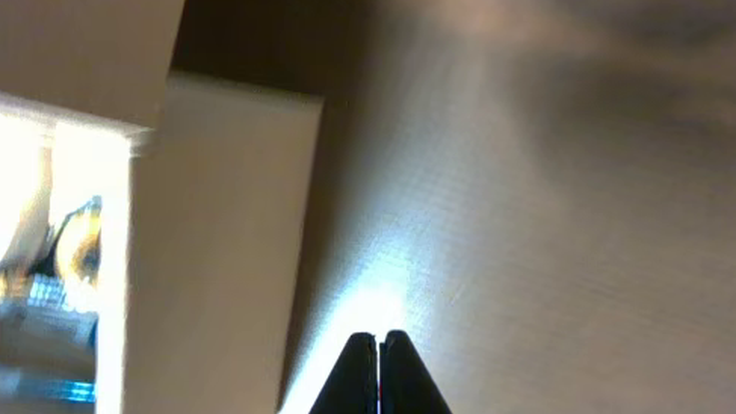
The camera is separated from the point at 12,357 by 21.6 cm.
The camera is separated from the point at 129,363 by 9.3 cm.
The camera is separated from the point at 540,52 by 14.8 cm.
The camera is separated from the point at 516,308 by 17.2 cm.
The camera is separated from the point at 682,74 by 14.2 cm.
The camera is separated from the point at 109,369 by 9.2 cm.
